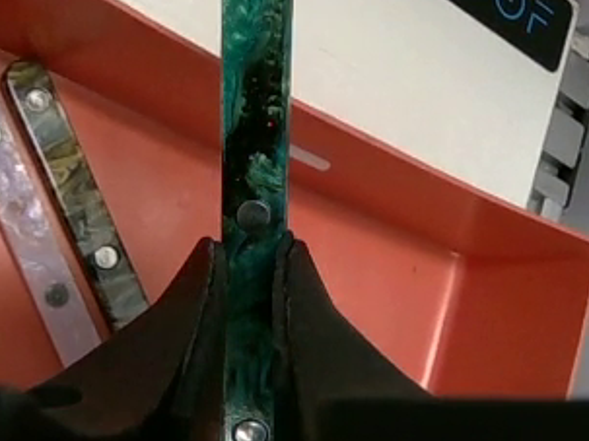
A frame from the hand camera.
Q1. Is the surface at (x=321, y=375) more in the foreground than the surface at (x=2, y=245)? Reply YES or NO.
A1. YES

Q2. Is the surface at (x=459, y=109) more in the foreground than the surface at (x=189, y=377)? Reply YES or NO.
A2. NO

Q3. Is the surface at (x=364, y=249) more in the foreground than the surface at (x=197, y=72)? Reply YES or NO.
A3. NO

Q4. Please report the distance between the lens and the surface at (x=393, y=156). Answer in inches.
A4. About 8 inches

Q5. Distance from the surface at (x=189, y=377) to the surface at (x=2, y=245) in inches?
A5. About 5 inches

Q6. Any idea how far the surface at (x=197, y=72) is from the surface at (x=393, y=156) in inches?
A6. About 2 inches

Q7. Calculate the distance from the surface at (x=459, y=109) to the surface at (x=364, y=249). Answer in inches.
A7. About 3 inches

